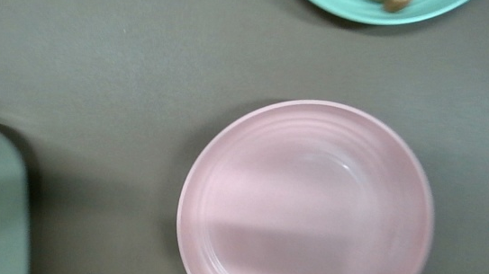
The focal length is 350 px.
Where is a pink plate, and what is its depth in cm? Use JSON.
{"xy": [307, 190], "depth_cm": 29.1}
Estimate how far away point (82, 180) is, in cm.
29.1
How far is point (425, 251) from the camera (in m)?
0.28
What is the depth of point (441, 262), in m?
0.30
